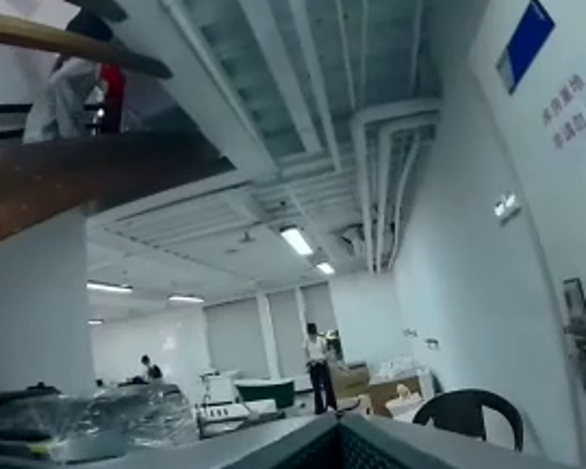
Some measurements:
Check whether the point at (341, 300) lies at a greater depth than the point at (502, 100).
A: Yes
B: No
A
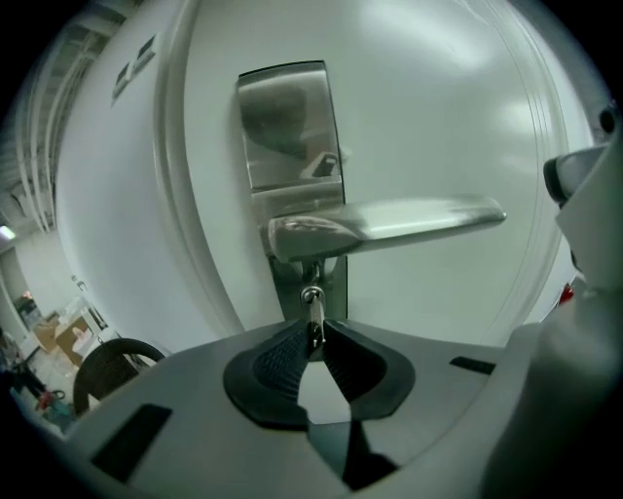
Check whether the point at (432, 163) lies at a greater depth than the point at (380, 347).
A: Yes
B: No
A
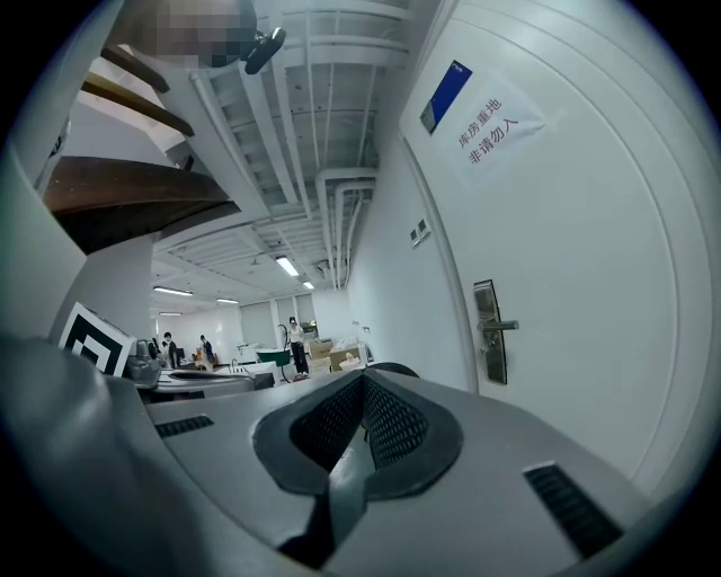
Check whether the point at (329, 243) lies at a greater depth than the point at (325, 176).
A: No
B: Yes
B
